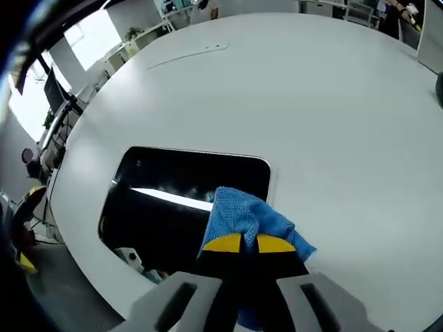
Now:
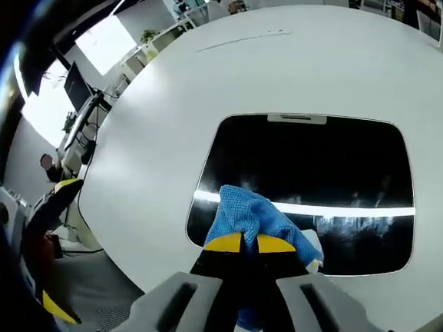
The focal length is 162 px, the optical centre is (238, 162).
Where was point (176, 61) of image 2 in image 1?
[131, 75]
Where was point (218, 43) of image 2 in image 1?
[165, 59]
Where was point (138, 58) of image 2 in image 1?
[121, 55]
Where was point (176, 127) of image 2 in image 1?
[107, 148]
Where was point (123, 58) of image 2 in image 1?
[106, 54]
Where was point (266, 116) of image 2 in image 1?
[151, 146]
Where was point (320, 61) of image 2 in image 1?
[228, 81]
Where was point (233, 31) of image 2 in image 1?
[185, 44]
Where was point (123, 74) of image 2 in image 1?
[105, 71]
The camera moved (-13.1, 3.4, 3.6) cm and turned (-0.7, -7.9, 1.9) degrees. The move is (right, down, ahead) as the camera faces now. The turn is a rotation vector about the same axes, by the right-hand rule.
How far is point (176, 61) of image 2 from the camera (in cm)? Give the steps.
Match in image 1: (131, 75)
Lens distortion: too large to triangulate
Estimated depth ~ 45.7 cm
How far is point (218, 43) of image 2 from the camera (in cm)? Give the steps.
Match in image 1: (165, 59)
Lens distortion: too large to triangulate
Estimated depth ~ 40.2 cm
